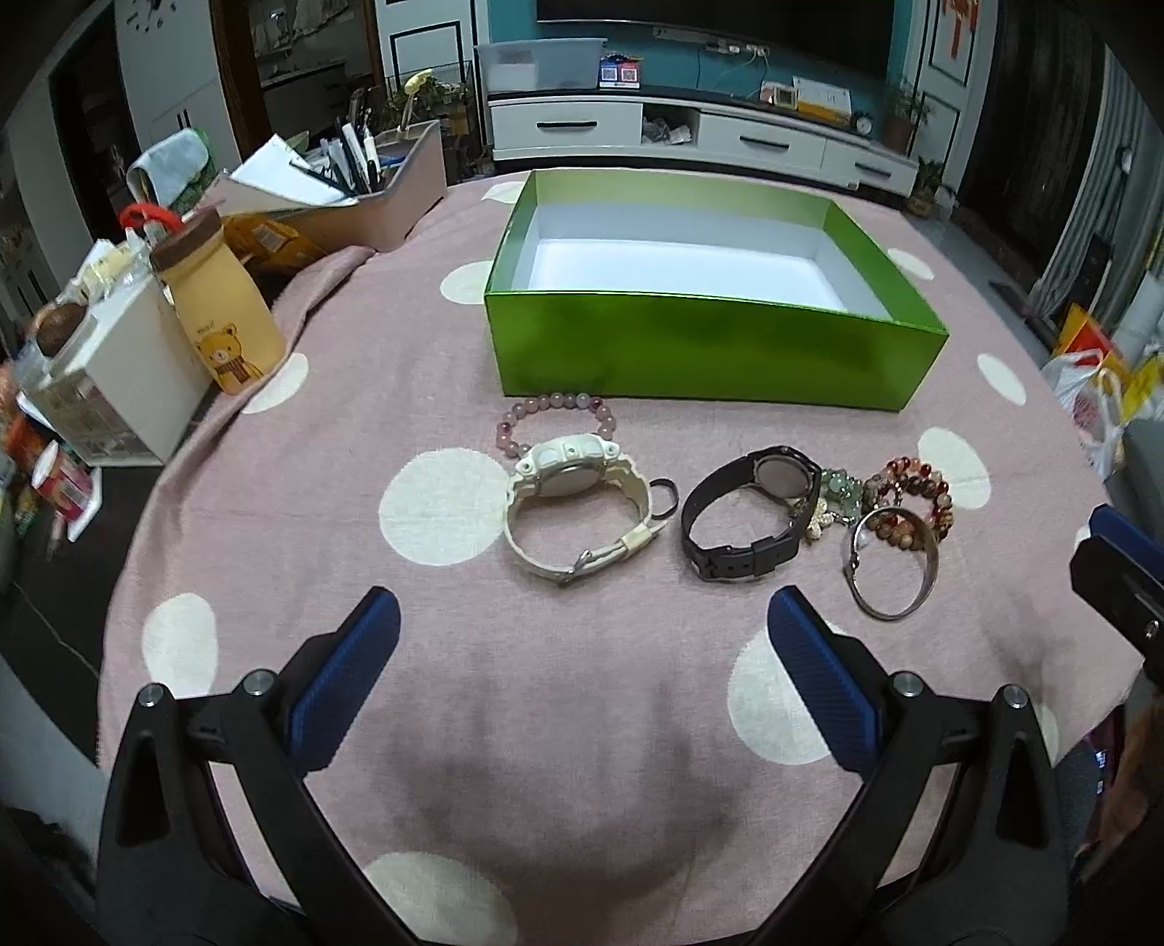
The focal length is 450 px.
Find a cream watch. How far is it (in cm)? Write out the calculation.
Location: (572, 464)
Edges: (515, 467), (637, 551)
Size in the image = sqrt((637 - 515)^2 + (551 - 467)^2) = 148 px
Real size ≈ 6.3 cm
Depth = focal length * real size / size in the image = 450 * 6.3 / 148 = 19.2 cm
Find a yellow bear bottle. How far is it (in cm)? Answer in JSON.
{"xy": [224, 313], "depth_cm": 23.1}
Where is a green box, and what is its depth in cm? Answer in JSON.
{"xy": [575, 313], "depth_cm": 21.2}
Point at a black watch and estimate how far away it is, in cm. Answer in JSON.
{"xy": [782, 474], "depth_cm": 20.4}
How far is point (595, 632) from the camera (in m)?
0.184
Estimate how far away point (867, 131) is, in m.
1.379
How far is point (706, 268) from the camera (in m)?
0.349
